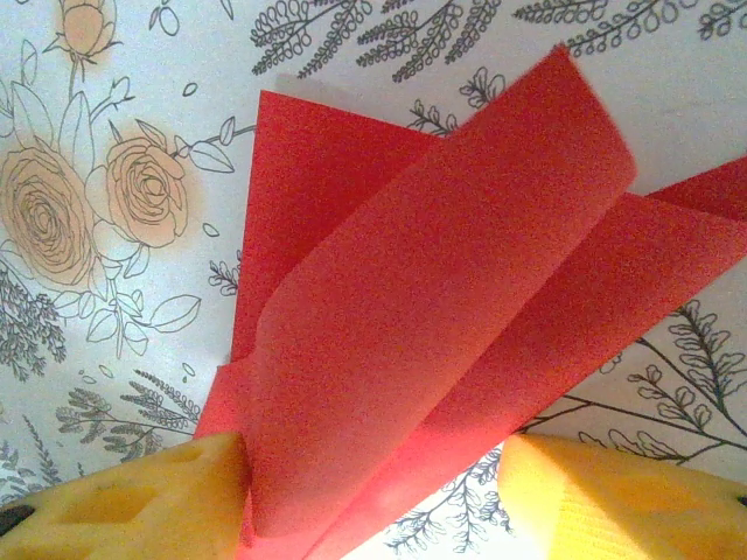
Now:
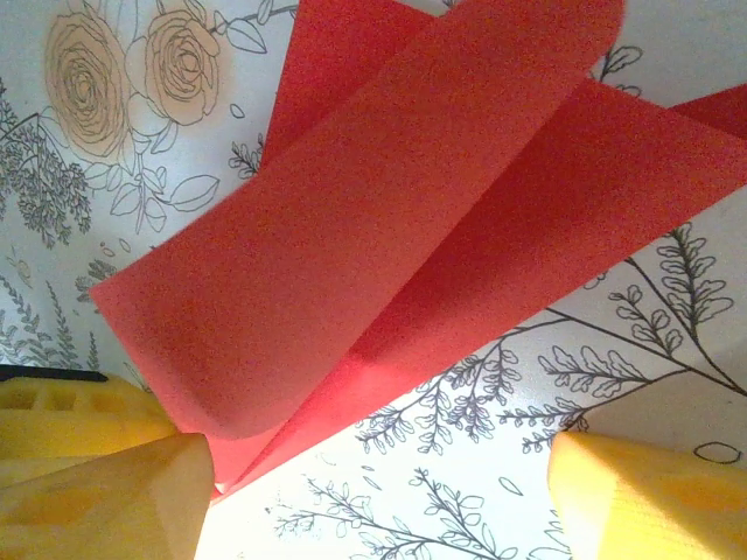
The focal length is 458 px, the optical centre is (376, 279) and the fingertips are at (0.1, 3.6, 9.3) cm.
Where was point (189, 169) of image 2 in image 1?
[167, 290]
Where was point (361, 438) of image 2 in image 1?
[390, 544]
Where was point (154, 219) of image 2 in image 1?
[135, 343]
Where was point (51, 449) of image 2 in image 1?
out of view
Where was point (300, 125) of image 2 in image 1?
[280, 239]
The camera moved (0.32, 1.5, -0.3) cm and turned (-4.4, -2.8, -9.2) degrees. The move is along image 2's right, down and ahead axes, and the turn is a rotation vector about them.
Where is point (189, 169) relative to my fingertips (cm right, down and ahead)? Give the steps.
In image 1: (167, 290)
Lens distortion: small
With the camera's turn undone = (167, 290) rotated by (4.4, 2.8, 9.2) degrees = (196, 224)
Parallax in y = 224 - 169 = 55 px
Pixels from centre = 224 - 279 = -55 px
Depth = (focal length · move down - pixels from centre · move ahead) / parallax = (458 · 1.5 - (-55) · (-0.3)) / 55 = (687 - 16.5) / 55 = 670.5 / 55 = 12.2 cm
Right of the camera = (x - centre x) · depth / focal length = (189 - 376) · 12.2 / 458 = -5.0 cm
Down from the camera = (y - centre y) · depth / focal length = (169 - 279) · 12.2 / 458 = -2.9 cm
From the fingertips = (right, down, depth) - fingertips = (-5.0, -2.9, 12.2) - (0.1, 3.6, 9.3) = (-5.1, -6.5, 2.9) cm
If I closed now, would that point be between the fingertips? no
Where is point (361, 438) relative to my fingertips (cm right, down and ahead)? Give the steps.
In image 1: (390, 544)
Lens distortion: small
With the camera's turn undone = (390, 544) rotated by (4.4, 2.8, 9.2) degrees = (373, 500)
Parallax in y = 500 - 438 = 62 px
Pixels from centre = 500 - 279 = 221 px
Depth = (focal length · move down - pixels from centre · move ahead) / parallax = (458 · 1.5 - 221 · (-0.3)) / 62 = (687 - (-66.3)) / 62 = 753.3 / 62 = 12.1 cm
Right of the camera = (x - centre x) · depth / focal length = (361 - 376) · 12.1 / 458 = -0.4 cm
Down from the camera = (y - centre y) · depth / focal length = (438 - 279) · 12.1 / 458 = 4.2 cm
From the fingertips = (right, down, depth) - fingertips = (-0.4, 4.2, 12.1) - (0.1, 3.6, 9.3) = (-0.5, 0.6, 2.8) cm
If I closed now, would that point be between the fingertips? no
